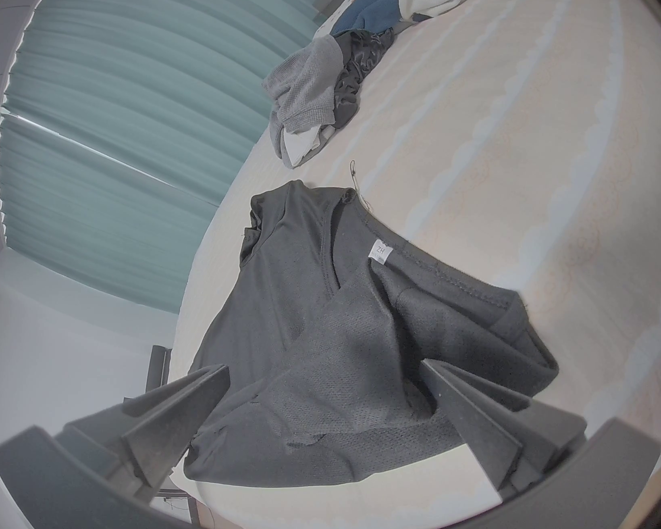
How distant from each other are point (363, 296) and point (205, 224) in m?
1.801

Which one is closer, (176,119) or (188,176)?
(176,119)

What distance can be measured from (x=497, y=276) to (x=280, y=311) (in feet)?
0.649

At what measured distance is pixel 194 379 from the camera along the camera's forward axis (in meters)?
0.066

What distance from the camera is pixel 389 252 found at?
15.3 centimetres

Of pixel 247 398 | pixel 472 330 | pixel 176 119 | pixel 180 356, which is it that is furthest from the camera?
pixel 176 119

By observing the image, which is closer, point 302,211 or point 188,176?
point 302,211

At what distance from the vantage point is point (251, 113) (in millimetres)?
1134

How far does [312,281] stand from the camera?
0.670 ft

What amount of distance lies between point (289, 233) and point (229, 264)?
12.08 inches

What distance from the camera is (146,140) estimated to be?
0.977m

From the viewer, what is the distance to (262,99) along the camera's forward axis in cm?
109.2

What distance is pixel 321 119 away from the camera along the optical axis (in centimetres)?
25.9

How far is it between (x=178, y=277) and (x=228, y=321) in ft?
6.536

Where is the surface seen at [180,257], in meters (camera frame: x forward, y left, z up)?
(1.663, 1.392, 0.067)

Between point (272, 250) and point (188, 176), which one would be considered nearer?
point (272, 250)

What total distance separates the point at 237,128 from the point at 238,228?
1087 mm

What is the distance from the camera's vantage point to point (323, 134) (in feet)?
0.959

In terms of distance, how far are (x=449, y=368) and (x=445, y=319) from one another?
0.107ft

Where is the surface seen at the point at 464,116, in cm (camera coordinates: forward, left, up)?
(13.4, -11.2, 12.2)

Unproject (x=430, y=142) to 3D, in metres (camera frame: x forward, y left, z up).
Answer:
(0.155, -0.087, 0.104)

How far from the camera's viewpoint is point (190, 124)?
1.045m

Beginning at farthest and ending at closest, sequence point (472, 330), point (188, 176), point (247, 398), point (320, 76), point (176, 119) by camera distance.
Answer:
point (188, 176) > point (176, 119) > point (320, 76) > point (247, 398) > point (472, 330)
